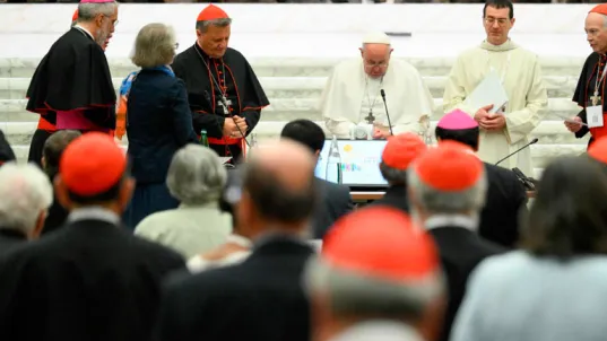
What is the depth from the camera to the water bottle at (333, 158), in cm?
1764.1
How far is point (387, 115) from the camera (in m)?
19.336
